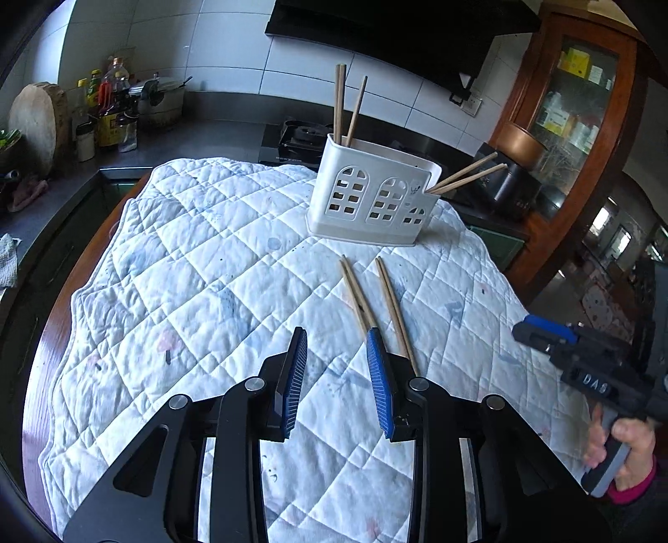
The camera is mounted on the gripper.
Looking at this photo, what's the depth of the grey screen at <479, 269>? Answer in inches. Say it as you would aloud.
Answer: No grey screen in view.
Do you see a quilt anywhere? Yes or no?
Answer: Yes.
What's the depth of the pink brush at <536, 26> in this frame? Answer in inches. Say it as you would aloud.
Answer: No pink brush in this image.
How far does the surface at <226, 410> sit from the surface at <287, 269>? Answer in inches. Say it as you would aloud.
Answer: Ten inches.
